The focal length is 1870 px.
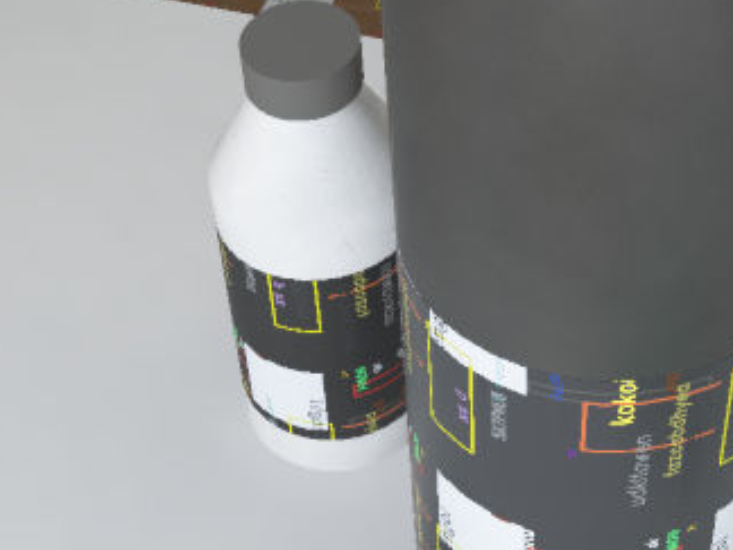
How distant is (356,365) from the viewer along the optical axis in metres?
0.511

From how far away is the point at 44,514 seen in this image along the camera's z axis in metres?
0.540

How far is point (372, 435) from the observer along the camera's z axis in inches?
21.10

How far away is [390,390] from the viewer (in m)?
0.526

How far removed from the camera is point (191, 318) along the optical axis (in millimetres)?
588

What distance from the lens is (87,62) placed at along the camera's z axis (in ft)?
2.205

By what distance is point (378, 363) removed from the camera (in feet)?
1.687

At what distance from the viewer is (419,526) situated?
45.9cm

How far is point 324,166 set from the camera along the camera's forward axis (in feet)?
1.527
